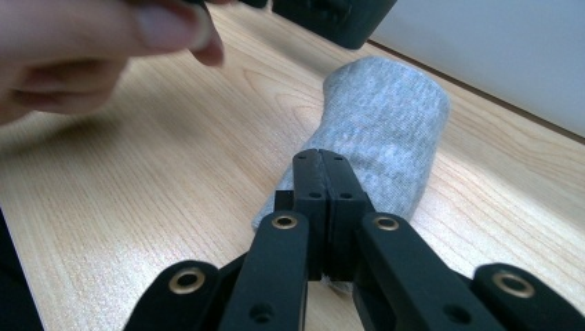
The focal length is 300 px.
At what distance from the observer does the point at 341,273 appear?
3.08 inches

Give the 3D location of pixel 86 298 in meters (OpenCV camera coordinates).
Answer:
(-0.077, 0.050, 0.111)

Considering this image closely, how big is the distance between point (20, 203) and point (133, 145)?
5.5 cm

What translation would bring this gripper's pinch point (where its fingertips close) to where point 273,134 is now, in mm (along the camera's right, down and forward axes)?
(-18, -22, 40)

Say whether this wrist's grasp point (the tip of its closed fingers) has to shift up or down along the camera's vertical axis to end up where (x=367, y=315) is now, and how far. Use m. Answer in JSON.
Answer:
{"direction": "down", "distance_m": 0.027}

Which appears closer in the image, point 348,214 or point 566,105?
point 348,214

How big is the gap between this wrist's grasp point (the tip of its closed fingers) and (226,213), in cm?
4.2

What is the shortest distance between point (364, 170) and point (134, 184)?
0.11 meters

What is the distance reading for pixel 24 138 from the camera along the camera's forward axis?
0.16 meters

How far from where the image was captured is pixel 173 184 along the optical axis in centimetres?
13.9

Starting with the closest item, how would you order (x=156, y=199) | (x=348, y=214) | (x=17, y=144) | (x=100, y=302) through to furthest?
(x=348, y=214)
(x=100, y=302)
(x=156, y=199)
(x=17, y=144)

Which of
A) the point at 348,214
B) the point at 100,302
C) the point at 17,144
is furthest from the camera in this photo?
the point at 17,144

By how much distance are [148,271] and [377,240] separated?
0.307 feet

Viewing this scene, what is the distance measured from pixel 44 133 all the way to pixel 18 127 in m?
0.02

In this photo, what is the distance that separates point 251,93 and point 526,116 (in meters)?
0.14

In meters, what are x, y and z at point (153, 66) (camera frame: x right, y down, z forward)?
(-0.089, -0.064, 0.193)

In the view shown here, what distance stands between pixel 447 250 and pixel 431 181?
31 millimetres

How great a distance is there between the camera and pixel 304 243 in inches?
2.47

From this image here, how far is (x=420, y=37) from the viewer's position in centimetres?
16.0

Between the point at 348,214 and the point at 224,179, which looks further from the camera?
the point at 224,179

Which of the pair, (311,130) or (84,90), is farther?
(311,130)

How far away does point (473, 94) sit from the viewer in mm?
158

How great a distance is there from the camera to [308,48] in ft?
0.63

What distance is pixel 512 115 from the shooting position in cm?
14.8

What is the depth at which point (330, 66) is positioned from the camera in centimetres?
18.0

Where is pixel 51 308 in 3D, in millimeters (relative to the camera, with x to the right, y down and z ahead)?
(-89, 53, 110)

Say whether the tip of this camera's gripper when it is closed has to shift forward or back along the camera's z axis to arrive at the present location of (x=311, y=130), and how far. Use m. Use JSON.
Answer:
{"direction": "forward", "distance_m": 0.039}
